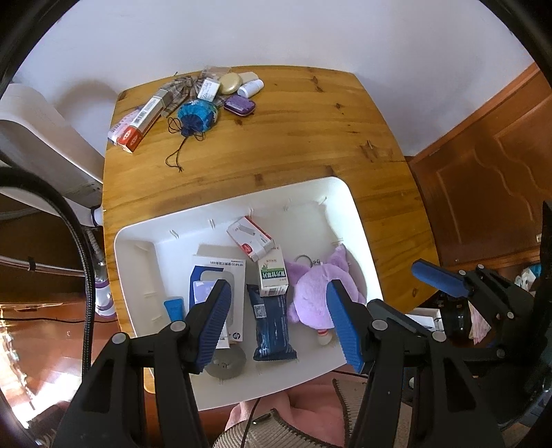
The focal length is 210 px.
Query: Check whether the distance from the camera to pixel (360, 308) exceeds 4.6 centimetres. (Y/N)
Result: Y
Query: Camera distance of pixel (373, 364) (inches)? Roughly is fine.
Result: Somewhere near 2 inches.
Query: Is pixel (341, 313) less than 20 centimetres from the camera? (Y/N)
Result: Y
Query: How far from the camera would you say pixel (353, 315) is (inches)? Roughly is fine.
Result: I'd say 3 inches.
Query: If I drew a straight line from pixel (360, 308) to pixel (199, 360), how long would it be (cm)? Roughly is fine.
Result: Roughly 7 centimetres in a straight line.
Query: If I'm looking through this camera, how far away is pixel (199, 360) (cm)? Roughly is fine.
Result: Approximately 6 centimetres.
